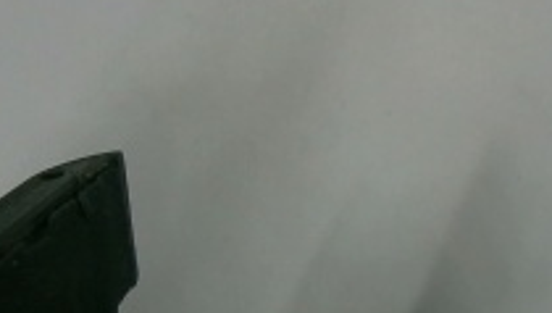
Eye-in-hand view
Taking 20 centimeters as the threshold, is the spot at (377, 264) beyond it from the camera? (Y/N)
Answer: N
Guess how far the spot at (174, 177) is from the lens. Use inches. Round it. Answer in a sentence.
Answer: The estimated depth of the spot at (174, 177) from the camera is 6 inches.
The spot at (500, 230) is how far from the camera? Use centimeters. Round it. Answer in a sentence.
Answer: The spot at (500, 230) is at a depth of 15 centimeters.
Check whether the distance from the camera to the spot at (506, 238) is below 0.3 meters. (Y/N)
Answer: Y
